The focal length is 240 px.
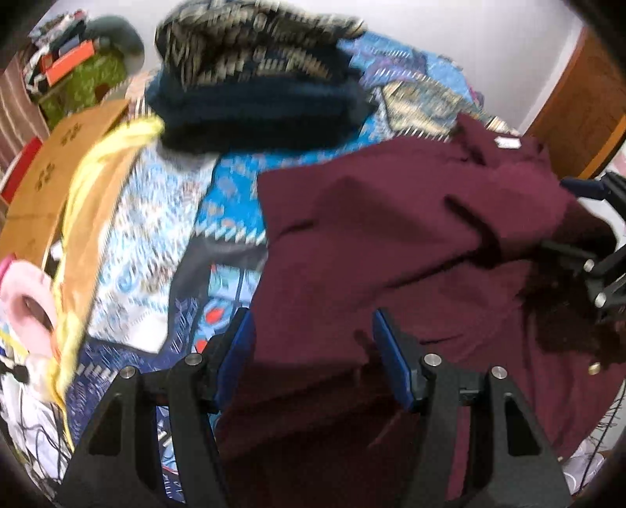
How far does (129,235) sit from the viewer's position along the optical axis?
0.610 feet

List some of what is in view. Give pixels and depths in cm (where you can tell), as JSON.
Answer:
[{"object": "cardboard box", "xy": [51, 184]}, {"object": "wooden door", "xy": [579, 110]}, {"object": "maroon garment", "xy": [391, 235], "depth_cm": 16.4}, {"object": "yellow cloth", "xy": [102, 164]}]

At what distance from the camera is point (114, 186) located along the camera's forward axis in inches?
7.25

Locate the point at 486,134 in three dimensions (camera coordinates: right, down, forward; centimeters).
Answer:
(22.3, -15.3, 22.4)

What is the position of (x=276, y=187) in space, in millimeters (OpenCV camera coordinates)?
(-37, -64, 227)

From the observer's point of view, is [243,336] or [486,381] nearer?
[486,381]

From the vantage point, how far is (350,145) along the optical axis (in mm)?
304

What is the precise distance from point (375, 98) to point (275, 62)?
0.203 meters

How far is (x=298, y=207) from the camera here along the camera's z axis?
8.03 inches

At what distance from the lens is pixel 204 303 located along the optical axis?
19.6 cm

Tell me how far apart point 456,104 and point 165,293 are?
0.477 m

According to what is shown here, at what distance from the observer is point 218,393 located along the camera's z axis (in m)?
0.061

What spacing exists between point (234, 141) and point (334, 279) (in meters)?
0.225

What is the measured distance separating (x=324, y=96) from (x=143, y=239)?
0.787 ft

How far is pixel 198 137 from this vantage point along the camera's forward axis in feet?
0.843

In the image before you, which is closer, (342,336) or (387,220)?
(342,336)

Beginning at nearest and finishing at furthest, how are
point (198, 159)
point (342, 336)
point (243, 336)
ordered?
point (243, 336), point (342, 336), point (198, 159)

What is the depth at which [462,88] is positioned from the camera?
53.4 centimetres
